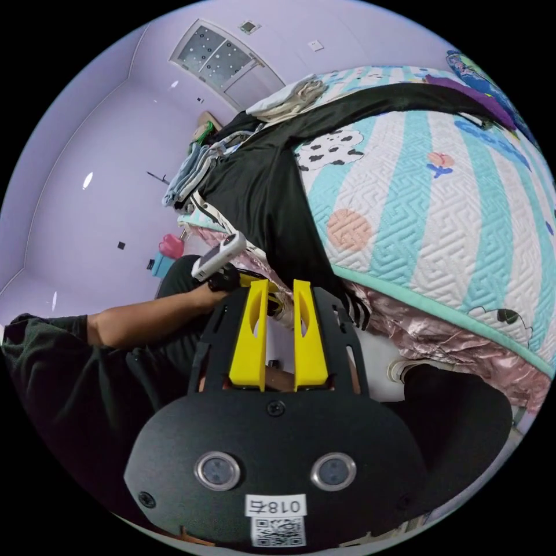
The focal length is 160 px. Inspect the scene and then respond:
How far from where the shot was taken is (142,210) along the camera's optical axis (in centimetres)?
183.4

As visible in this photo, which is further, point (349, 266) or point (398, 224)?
point (349, 266)

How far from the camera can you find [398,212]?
17.2 centimetres

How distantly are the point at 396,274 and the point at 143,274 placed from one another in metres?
3.101

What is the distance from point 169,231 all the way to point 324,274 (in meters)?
2.934

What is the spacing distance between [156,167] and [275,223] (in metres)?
2.886

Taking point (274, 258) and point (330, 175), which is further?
point (274, 258)

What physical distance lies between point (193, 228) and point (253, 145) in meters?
0.468

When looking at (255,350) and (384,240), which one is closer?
(255,350)

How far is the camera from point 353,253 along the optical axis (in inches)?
8.78

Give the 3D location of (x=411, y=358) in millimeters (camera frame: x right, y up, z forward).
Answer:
(484, -278, 446)

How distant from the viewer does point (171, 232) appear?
2.345 m

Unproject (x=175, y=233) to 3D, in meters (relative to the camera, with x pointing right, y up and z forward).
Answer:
(-1.812, 0.857, 2.423)

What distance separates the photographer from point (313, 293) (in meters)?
0.104

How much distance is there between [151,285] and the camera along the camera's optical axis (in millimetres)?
2272

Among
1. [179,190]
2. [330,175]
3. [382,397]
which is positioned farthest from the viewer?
[179,190]

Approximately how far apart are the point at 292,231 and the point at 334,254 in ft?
0.293

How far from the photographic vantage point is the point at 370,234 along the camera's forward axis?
7.86 inches

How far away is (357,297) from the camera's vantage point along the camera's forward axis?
29.8 cm

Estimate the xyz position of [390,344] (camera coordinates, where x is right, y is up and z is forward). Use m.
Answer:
(0.453, -0.250, 0.553)

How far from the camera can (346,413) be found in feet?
0.138

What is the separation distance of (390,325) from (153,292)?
315.1 centimetres

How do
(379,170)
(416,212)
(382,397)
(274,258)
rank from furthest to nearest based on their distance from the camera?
(382,397) > (274,258) > (379,170) > (416,212)
